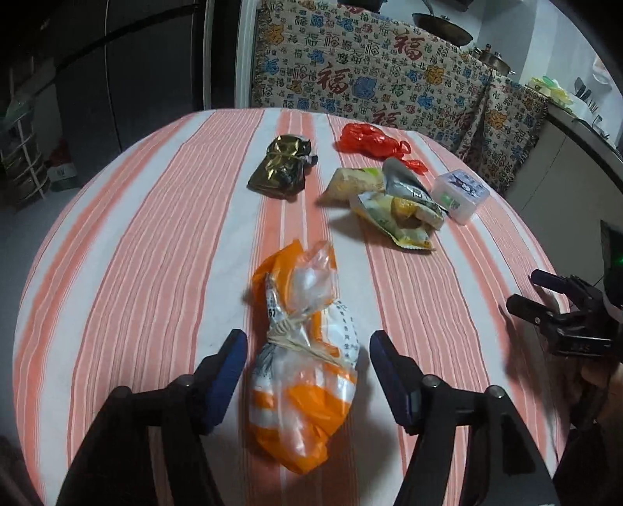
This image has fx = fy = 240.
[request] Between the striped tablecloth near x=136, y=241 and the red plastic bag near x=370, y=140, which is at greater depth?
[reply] The red plastic bag is the farther one.
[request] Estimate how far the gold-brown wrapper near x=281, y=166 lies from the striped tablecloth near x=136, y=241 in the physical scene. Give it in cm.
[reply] 14.0 cm or so.
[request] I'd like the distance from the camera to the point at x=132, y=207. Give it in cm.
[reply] It's about 17.4 cm away.
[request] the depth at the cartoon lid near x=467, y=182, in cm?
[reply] 23.9 cm or so.
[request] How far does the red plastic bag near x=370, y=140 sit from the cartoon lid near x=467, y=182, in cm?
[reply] Roughly 13.7 cm.
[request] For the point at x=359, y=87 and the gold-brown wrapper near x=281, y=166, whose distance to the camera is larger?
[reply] The point at x=359, y=87 is the more distant one.
